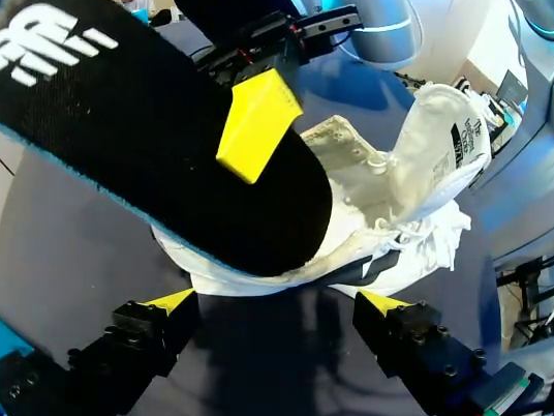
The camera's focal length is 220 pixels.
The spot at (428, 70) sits 1715 millimetres from the camera.
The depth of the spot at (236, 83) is 78 millimetres.
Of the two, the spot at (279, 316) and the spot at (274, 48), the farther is the spot at (279, 316).
